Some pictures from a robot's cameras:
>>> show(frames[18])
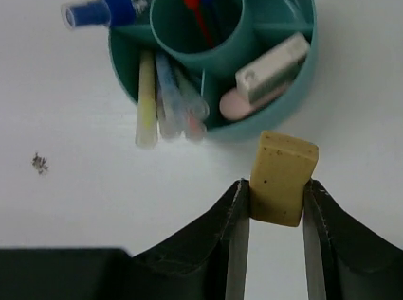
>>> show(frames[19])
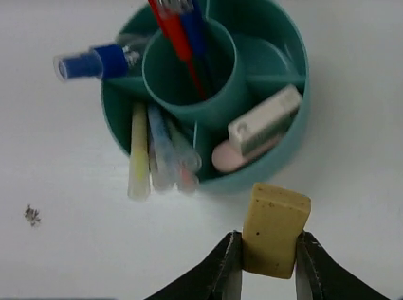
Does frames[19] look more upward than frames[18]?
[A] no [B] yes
B
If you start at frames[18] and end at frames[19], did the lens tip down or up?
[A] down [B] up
B
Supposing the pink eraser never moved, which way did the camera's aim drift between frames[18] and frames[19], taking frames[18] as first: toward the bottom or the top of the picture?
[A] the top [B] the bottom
A
